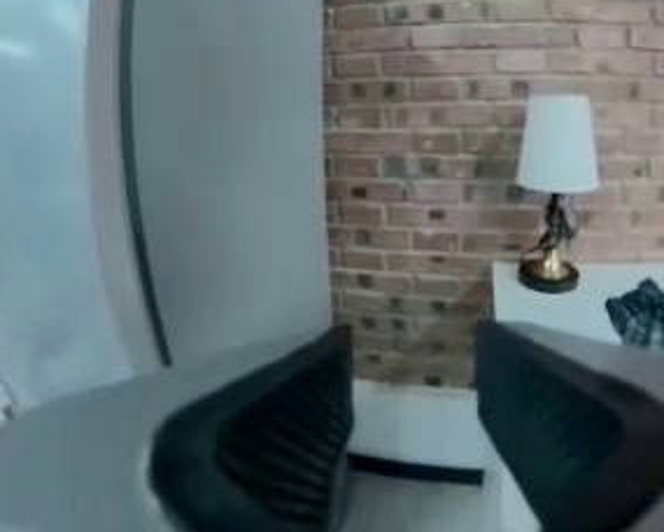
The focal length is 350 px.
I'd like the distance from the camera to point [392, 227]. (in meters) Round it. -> The range from the camera to point [392, 227] is 0.83 m.
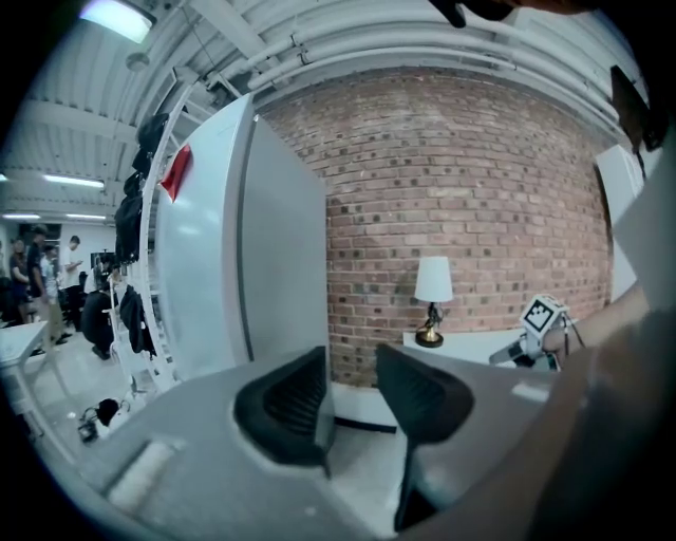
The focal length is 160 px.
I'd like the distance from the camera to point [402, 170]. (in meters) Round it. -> The range from the camera to point [402, 170] is 0.71 m.
